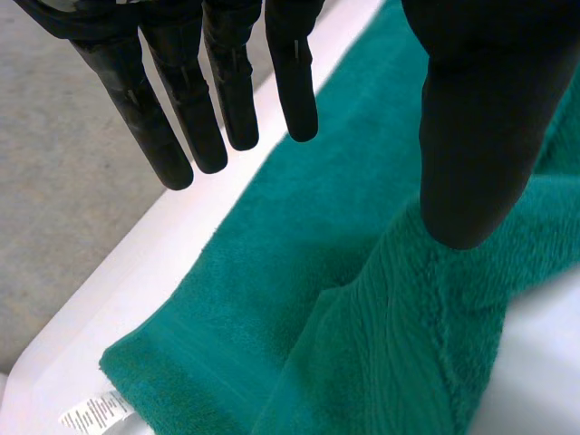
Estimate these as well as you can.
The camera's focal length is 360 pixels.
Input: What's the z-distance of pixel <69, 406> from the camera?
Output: around 38.9 cm
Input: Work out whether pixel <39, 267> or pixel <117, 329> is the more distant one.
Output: pixel <39, 267>
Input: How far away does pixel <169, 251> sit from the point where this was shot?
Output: around 51.3 cm
